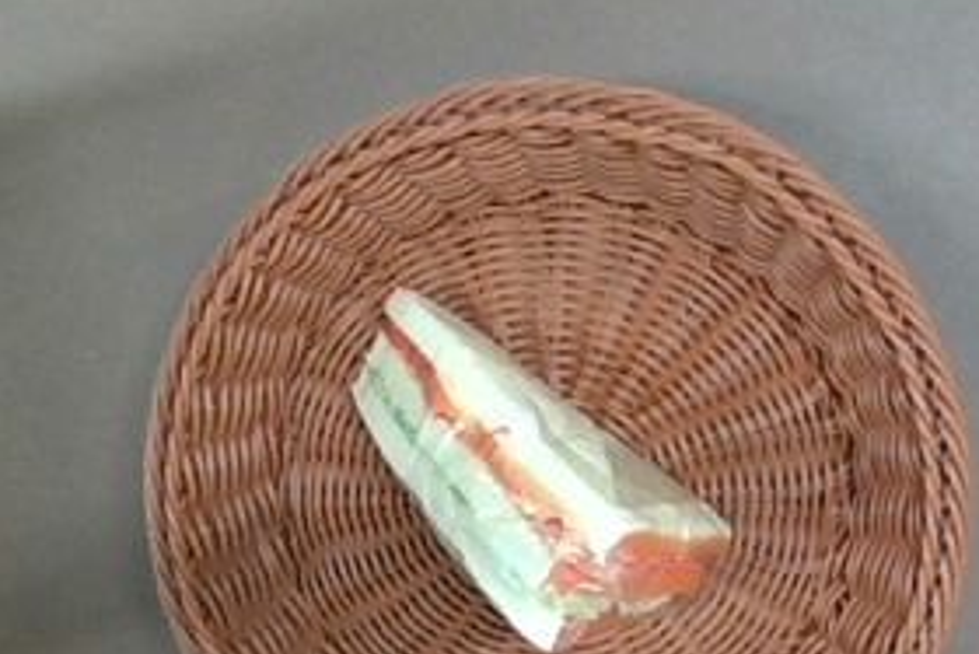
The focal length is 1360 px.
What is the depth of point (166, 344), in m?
0.52
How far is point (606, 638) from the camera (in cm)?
52.9
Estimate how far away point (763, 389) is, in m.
0.50
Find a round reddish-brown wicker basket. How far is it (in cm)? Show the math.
Position in the image: (865, 641)
Edges: (145, 489), (970, 489)
Apparent span = 970 - 145 = 825 px
True span ≈ 29.0 cm
Depth = focal length × true span / apparent span = 1360 × 29.0 / 825 = 47.8 cm
